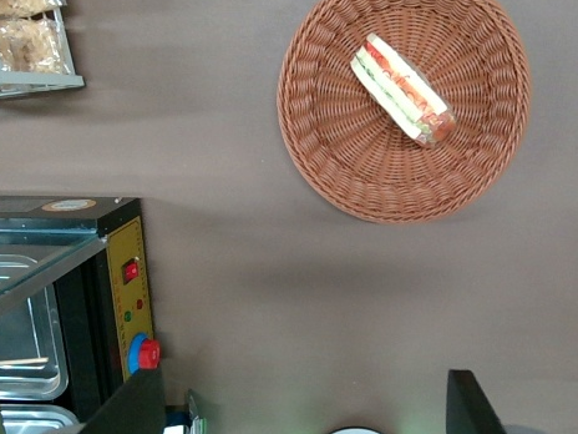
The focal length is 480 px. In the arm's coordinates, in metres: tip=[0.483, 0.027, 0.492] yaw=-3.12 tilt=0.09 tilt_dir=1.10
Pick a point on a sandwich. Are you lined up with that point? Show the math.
Sandwich: pixel (400, 91)
Spot straight below the gripper: (348, 174)
Gap right in the picture ≈ 0.059 m
Gap up in the picture ≈ 0.101 m
Picture right, in the arm's axes = (cos(yaw), sin(yaw)) = (cos(-3.12), sin(-3.12)) = (-1.000, -0.022)
Picture up, in the arm's axes = (-sin(yaw), cos(yaw)) = (0.022, -1.000)
Move = gap right × picture right + gap up × picture up = 0.059 × (-1.000, -0.022) + 0.101 × (0.022, -1.000) = (-0.057, -0.102) m
Target = tip + move = (0.483, 0.027) + (-0.057, -0.102) = (0.426, -0.075) m
Distance to move = √((-0.057)² + (-0.102)²) = 0.117 m
Lined up (within 0.02 m)? 0.117 ≥ 0.02, so no
